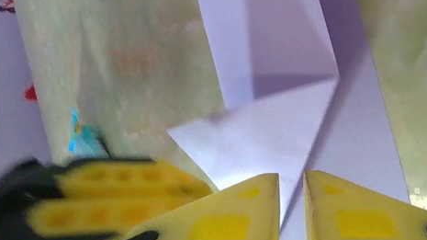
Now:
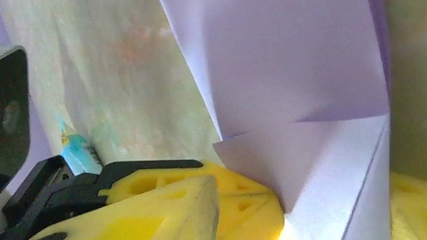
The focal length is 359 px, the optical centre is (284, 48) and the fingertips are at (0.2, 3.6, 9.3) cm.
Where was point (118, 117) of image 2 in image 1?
[134, 104]
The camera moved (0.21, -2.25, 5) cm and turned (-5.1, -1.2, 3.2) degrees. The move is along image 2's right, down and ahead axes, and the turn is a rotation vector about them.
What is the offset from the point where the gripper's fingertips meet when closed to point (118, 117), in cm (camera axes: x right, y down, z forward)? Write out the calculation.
Match in image 1: (134, 104)
Lens distortion: small
With the camera's turn undone = (134, 104) rotated by (5.1, 1.2, -3.2) degrees = (147, 79)
Parallax in y = 79 - 117 = -38 px
Pixels from centre = 79 - 48 = 31 px
Depth = (focal length * move down - pixels from centre * move ahead) / parallax = (359 * (-2.25) - 31 * 5) / (-38) = (-807.75 - 155) / (-38) = -962.75 / (-38) = 25.3 cm
Right of the camera = (x - centre x) * depth / focal length = (118 - 284) * 25.3 / 359 = -11.7 cm
Down from the camera = (y - centre y) * depth / focal length = (117 - 48) * 25.3 / 359 = 4.9 cm
Offset = (right, down, depth) - fingertips = (-11.7, 4.9, 25.3) - (0.2, 3.6, 9.3) = (-11.9, 1.3, 16.0) cm
Would the fingertips close on that exact spot? no
